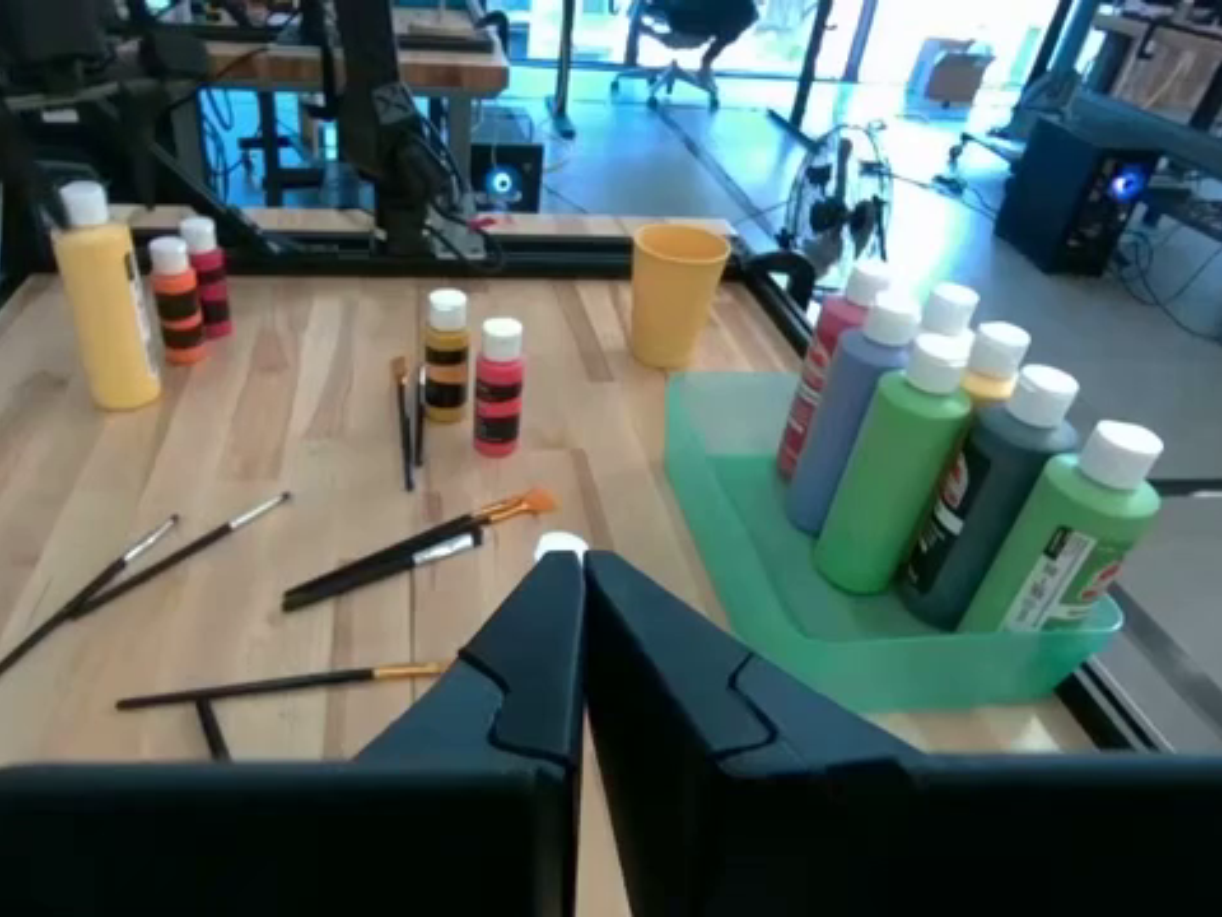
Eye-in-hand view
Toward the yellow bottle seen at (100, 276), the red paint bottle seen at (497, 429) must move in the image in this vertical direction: up.
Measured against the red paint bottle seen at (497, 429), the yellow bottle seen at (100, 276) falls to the left in the image.
